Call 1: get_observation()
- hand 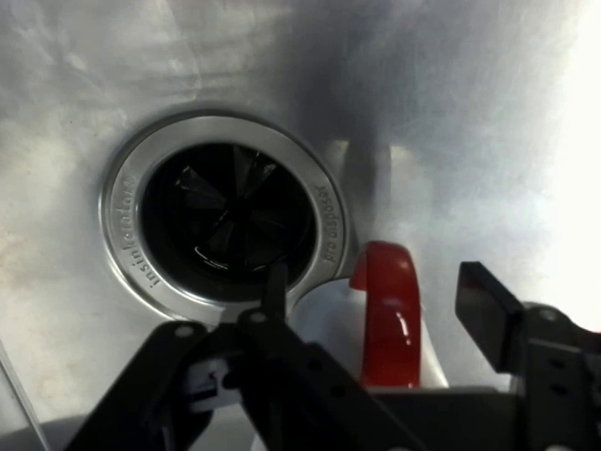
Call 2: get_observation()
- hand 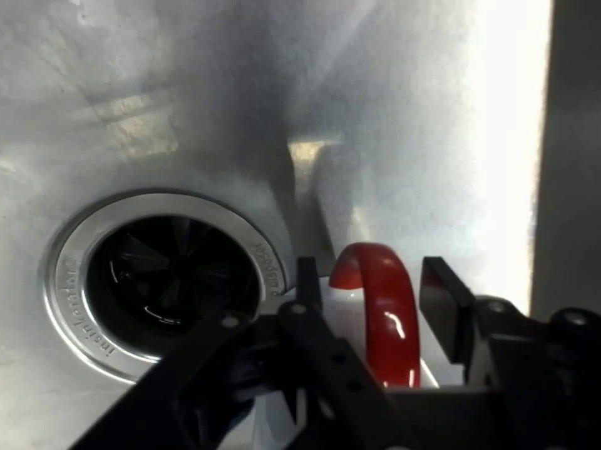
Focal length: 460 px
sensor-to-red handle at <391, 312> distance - 158 mm.
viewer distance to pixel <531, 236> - 230 mm.
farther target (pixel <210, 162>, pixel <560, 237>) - Pixel <560, 237>.
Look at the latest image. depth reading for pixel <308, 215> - 214 mm.
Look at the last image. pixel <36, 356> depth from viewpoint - 234 mm.
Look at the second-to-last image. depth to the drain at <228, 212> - 246 mm.
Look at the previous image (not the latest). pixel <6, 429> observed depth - 258 mm.
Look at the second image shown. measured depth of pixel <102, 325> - 237 mm.
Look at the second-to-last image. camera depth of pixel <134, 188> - 213 mm.
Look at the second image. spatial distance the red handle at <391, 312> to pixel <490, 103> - 104 mm.
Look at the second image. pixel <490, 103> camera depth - 198 mm.
